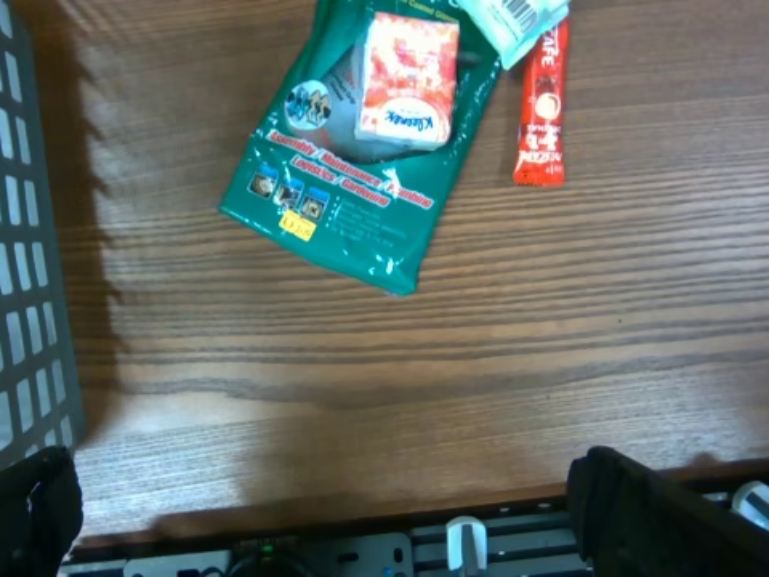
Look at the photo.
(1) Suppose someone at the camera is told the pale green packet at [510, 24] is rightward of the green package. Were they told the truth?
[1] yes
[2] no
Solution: 1
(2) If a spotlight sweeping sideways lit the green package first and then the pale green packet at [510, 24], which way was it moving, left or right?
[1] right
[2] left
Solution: 1
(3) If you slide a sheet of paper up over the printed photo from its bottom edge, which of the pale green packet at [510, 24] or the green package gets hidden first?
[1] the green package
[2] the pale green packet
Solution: 1
